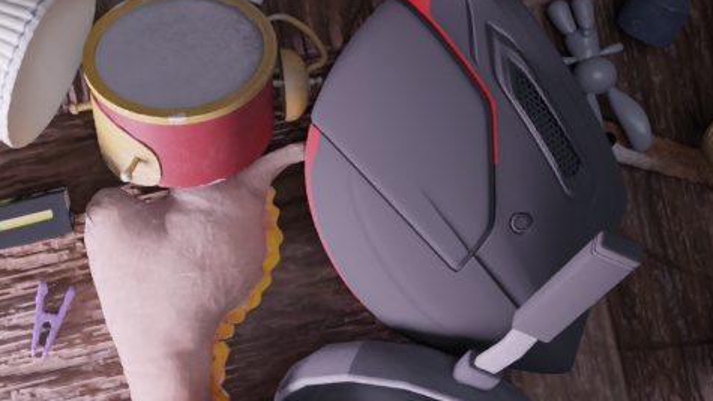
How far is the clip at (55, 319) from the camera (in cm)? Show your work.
Edge pixels: (46, 280), (31, 356)
True size ≈ 5.0 cm
Apparent size = sqrt((46 - 31)^2 + (356 - 280)^2) = 77 px
Focal length ≈ 1380 px
Distance = focal length * true size / apparent size = 1380 * 5.0 / 77 = 89.6 cm
